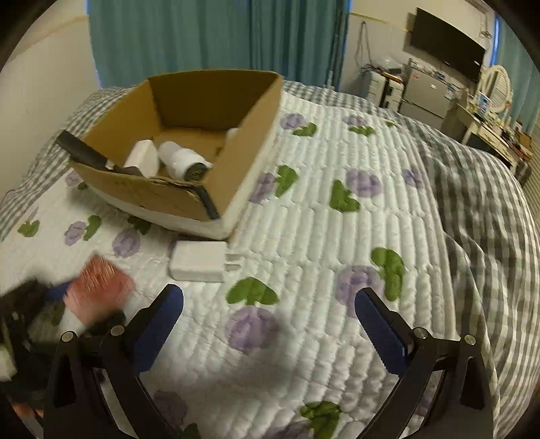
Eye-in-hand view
**Is the spot at (x=195, y=114) located more distant from the camera compared to the spot at (x=159, y=360)? Reply YES or NO.**
YES

**Hey, which is nearer the camera, the spot at (x=185, y=127) or the spot at (x=334, y=57)?**
The spot at (x=185, y=127)

**Which one is more in the foreground, the spot at (x=219, y=125) or the spot at (x=266, y=192)?**
The spot at (x=266, y=192)

**Find the real distance, not the image one, between the spot at (x=195, y=114) and the spot at (x=219, y=125). Round it. Don't use digits.**
Five centimetres

